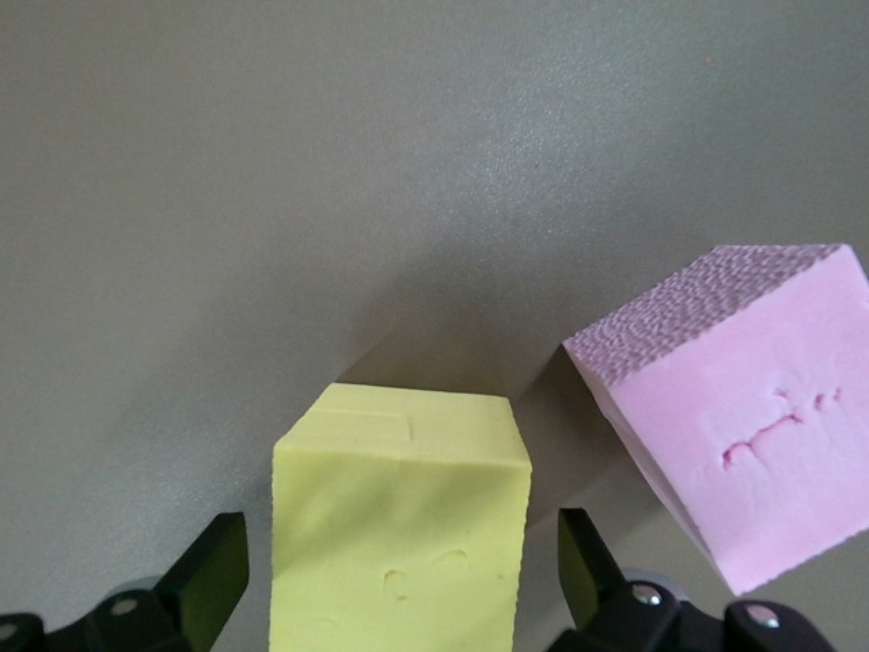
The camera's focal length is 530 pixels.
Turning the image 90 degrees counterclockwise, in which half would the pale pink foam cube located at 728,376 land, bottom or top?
top
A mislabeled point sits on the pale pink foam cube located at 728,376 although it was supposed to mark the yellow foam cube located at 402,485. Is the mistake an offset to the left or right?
right
